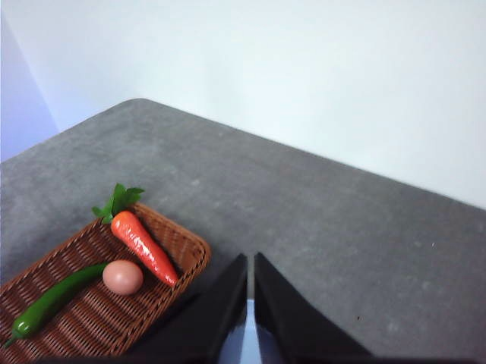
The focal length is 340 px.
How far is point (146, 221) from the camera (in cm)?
51.8
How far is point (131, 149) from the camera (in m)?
0.79
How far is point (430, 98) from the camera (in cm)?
52.9
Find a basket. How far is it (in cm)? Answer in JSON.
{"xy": [100, 322], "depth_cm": 44.1}
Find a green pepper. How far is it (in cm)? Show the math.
Pixel: (44, 309)
Edges: (44, 292), (59, 309)
Size in the image = √((59 - 44)² + (309 - 292)²) = 23 px
True size ≈ 2.9 cm
Distance from the camera = focal length × true size / size in the image = 340 × 2.9 / 23 = 42.9 cm
